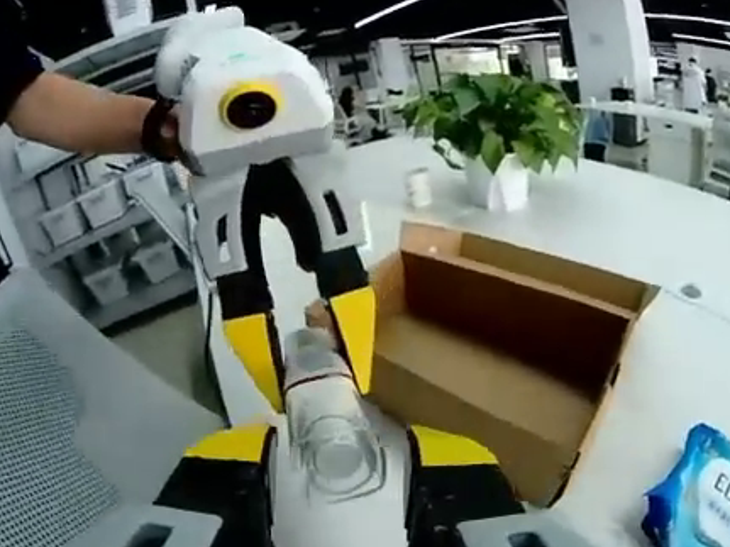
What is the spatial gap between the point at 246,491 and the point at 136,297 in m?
2.584

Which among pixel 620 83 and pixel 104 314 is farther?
pixel 620 83

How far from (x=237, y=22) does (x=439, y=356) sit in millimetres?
367

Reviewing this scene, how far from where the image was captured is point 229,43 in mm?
135

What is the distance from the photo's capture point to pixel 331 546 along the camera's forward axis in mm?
222

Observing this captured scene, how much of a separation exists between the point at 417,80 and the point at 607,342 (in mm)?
6272

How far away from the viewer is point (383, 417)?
0.336 m

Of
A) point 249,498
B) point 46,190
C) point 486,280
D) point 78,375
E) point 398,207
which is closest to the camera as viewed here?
point 249,498

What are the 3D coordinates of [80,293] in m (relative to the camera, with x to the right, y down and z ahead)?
(-2.038, 0.168, 1.988)

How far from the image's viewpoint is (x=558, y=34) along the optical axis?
4.210m

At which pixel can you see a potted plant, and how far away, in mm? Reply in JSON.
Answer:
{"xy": [495, 129], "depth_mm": 606}

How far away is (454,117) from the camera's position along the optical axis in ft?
2.095

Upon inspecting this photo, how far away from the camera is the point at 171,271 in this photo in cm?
230.3

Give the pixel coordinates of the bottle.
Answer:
[329, 420]

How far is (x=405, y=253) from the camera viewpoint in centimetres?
44.4

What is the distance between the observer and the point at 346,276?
6.57 inches

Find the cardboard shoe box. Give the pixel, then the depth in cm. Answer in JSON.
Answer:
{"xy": [505, 341], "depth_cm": 38.1}

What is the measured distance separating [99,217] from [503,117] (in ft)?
7.908

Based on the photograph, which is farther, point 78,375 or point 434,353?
point 434,353

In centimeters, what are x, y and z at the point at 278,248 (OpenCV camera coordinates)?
(-18.7, -5.4, 76.0)
